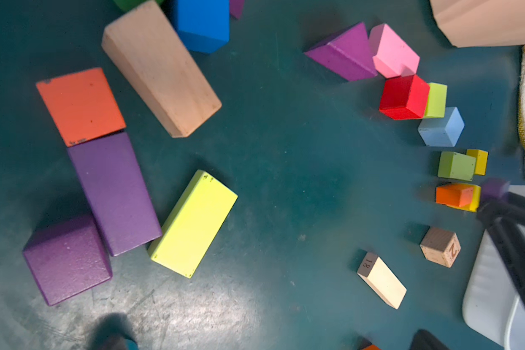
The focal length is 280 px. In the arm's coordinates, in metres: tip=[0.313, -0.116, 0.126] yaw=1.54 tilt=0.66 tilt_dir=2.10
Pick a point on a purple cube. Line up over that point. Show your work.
Purple cube: pixel (66, 259)
Where the gripper would land: (179, 245)
Offset right in the picture ~ -0.057 m
Offset up in the picture ~ 0.009 m (measured in the arm's xy plane; from this camera angle, the point appears below the landing spot)
Picture right, in the arm's axes = (cos(yaw), sin(yaw)) = (cos(1.54), sin(1.54)) = (0.031, 1.000)
Picture up, in the arm's axes = (-sin(yaw), cos(yaw)) = (-1.000, 0.031)
Move = offset right * picture right + offset up * picture up = -0.057 * (0.031, 1.000) + 0.009 * (-1.000, 0.031) = (-0.011, -0.057) m
Goal = tip + move = (0.313, -0.116) + (-0.011, -0.057) = (0.302, -0.173) m
Length of the move = sqrt((-0.011)**2 + (-0.057)**2) = 0.058 m
Lined up before moving (within 0.02 m)? 0.058 >= 0.02, so no
